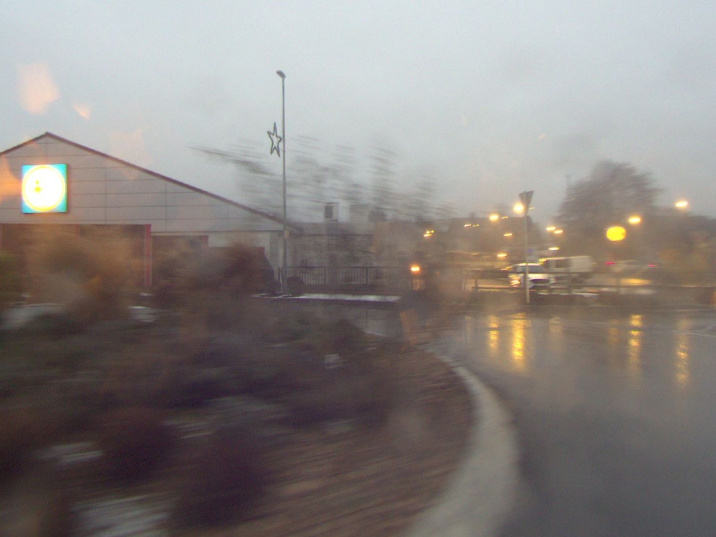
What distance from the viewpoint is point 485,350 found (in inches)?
352

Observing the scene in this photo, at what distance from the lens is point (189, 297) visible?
7.19 m

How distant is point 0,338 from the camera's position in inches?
211

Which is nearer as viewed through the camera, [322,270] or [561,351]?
[322,270]

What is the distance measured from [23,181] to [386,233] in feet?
98.7

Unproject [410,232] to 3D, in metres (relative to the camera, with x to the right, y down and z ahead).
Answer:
(0.46, -0.31, 4.99)

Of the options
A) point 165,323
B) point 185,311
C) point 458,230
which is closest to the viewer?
point 458,230

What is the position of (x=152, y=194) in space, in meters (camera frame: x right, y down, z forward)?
(-10.60, -3.64, 28.23)

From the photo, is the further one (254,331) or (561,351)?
(561,351)

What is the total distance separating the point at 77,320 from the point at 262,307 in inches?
87.0

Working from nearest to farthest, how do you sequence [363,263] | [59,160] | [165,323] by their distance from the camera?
[363,263] → [165,323] → [59,160]

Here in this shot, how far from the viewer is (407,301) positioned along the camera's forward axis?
13.6 ft

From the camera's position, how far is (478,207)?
411cm

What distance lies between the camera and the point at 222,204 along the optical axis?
2811cm

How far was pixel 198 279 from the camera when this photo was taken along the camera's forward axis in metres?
8.35

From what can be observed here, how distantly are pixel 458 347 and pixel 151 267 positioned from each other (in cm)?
1840

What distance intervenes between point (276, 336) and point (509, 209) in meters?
3.62

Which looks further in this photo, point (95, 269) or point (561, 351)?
point (561, 351)

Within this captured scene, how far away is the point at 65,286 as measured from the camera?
6.48 meters

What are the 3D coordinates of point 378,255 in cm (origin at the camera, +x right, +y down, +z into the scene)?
(15, -9, 426)

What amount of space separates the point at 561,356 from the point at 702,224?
7218 millimetres

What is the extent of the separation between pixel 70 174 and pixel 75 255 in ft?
82.7

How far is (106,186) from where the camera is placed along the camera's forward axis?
93.1 ft
